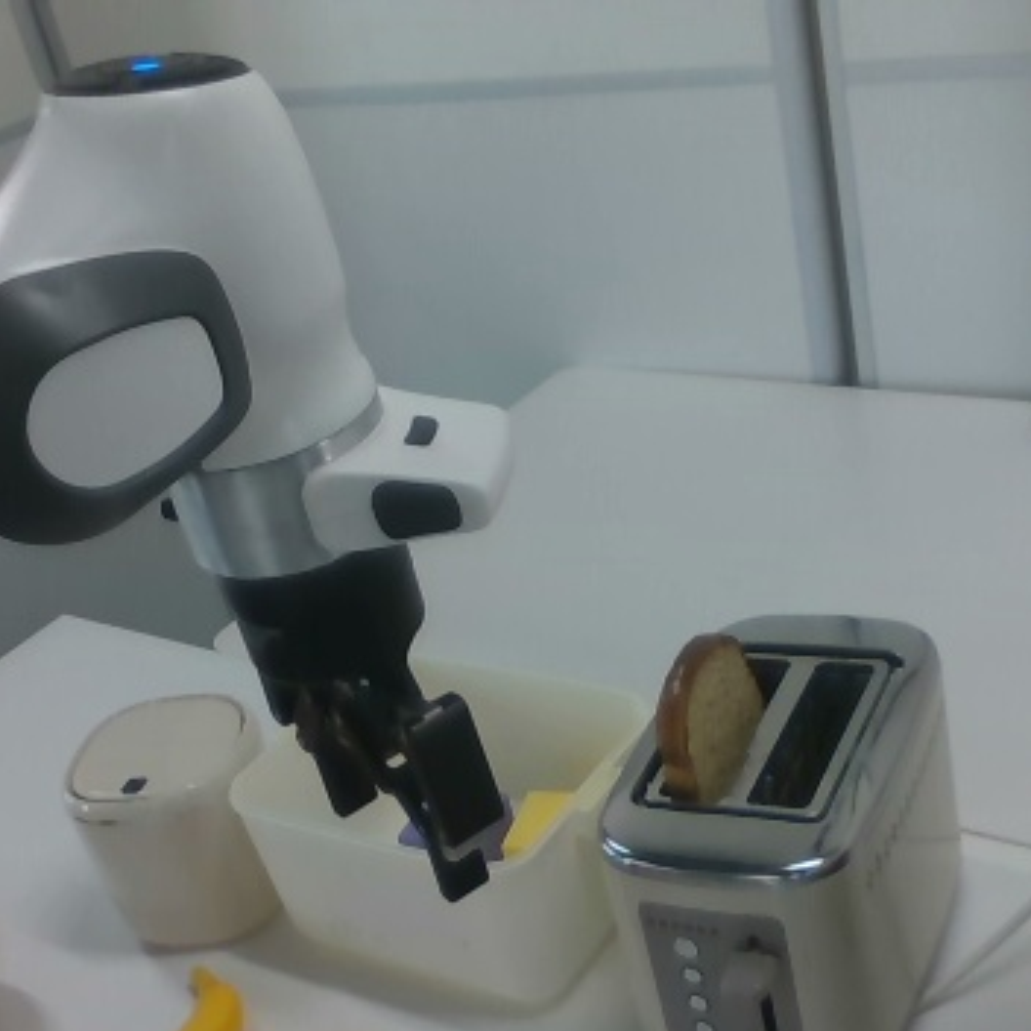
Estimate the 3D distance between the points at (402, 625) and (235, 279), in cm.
16.0
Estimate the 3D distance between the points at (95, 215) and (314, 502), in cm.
12.9
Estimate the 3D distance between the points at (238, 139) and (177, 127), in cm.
2.2
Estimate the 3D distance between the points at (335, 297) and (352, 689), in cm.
16.1
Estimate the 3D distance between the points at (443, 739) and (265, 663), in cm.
7.8
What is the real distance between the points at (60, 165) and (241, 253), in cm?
6.4
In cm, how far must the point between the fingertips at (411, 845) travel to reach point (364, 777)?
4.6
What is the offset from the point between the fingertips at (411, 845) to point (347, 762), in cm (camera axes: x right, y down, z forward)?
-3.0, -3.6, 1.8
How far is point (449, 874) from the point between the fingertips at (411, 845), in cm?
5.2
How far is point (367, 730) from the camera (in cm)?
72.3
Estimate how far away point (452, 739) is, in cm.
69.1
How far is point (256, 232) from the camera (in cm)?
59.4
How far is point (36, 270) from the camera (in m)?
0.556
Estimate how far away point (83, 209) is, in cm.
56.5
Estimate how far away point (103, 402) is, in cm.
56.1
